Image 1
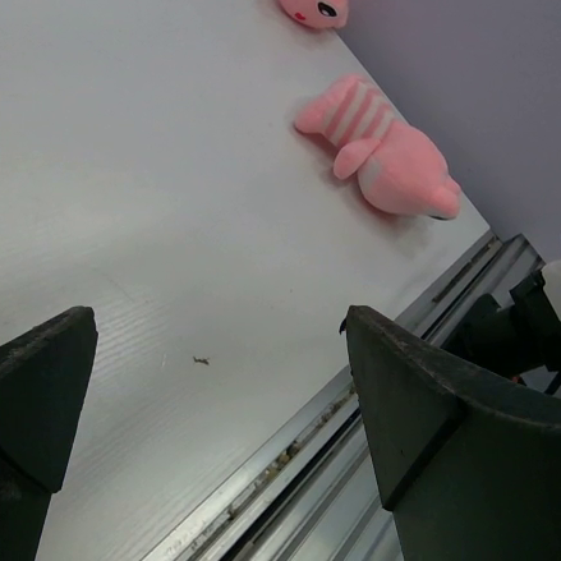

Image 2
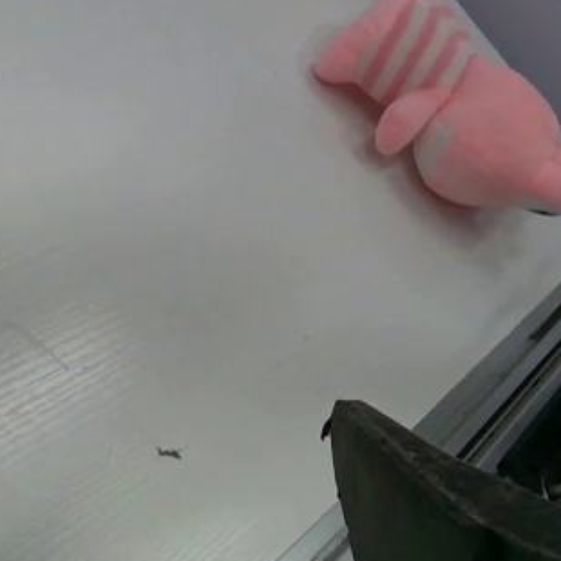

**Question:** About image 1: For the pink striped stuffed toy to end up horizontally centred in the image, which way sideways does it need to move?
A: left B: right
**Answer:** A

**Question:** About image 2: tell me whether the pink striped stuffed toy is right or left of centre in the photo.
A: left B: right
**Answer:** B

